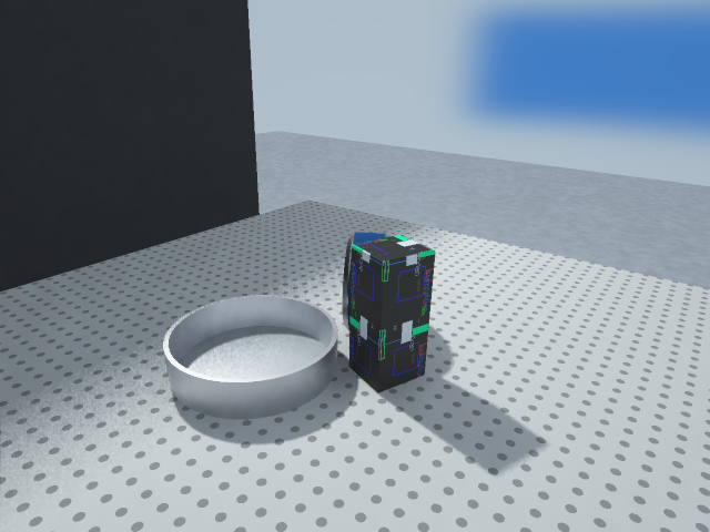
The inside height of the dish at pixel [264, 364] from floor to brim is 2.8 centimetres.
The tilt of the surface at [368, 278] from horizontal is 90°.
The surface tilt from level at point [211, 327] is 86°.
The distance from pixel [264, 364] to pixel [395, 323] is 11.2 centimetres.
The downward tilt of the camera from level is 22°.
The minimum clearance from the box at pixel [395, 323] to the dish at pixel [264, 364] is 0.9 centimetres.
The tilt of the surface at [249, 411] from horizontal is 86°.
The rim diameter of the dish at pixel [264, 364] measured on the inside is 11.9 centimetres.
